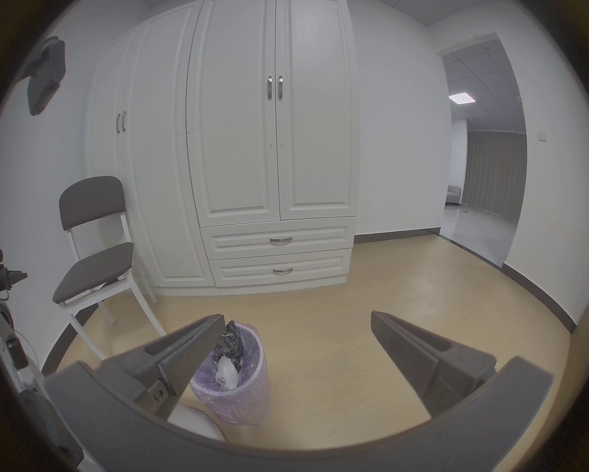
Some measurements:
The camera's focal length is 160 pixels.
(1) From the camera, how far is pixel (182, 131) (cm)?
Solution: Approximately 52.8 centimeters.
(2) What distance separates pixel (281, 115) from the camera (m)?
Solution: Approximately 0.577 meters.
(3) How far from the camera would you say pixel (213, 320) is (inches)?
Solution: Approximately 3.1 inches.
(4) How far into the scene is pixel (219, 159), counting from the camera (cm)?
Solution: Approximately 61.0 centimeters.
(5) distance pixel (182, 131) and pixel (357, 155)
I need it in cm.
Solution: Approximately 81.7 centimeters.
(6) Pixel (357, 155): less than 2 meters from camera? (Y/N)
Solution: Y.
